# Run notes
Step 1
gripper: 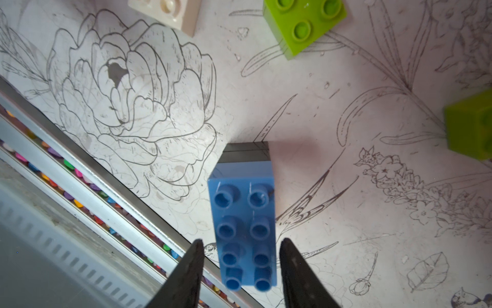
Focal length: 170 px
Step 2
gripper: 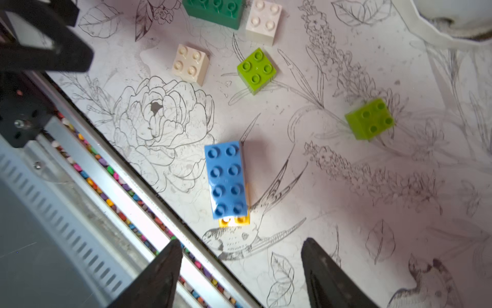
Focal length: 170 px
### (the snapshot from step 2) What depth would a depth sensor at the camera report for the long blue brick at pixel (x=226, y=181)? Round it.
About 15 cm

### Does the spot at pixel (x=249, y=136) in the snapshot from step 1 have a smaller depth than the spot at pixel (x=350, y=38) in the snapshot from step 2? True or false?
True

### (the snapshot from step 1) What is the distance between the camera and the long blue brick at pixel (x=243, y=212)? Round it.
About 8 cm

